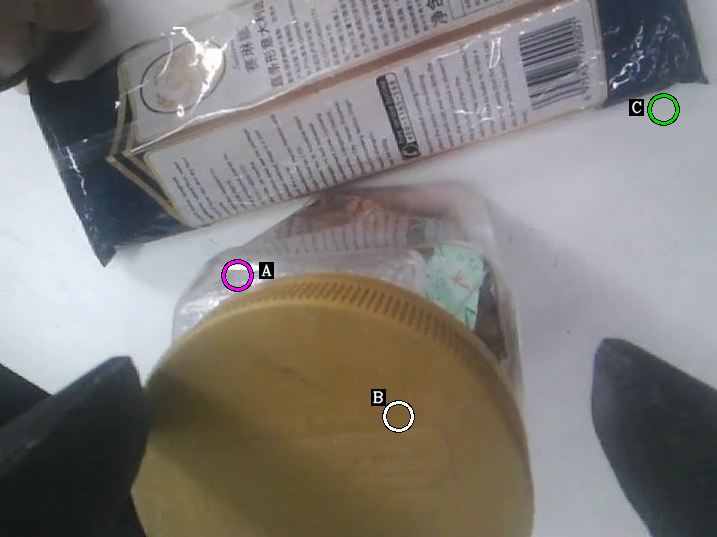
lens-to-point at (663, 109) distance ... 239 mm
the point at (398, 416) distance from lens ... 115 mm
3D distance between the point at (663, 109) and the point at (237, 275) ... 198 mm
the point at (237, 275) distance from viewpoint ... 150 mm
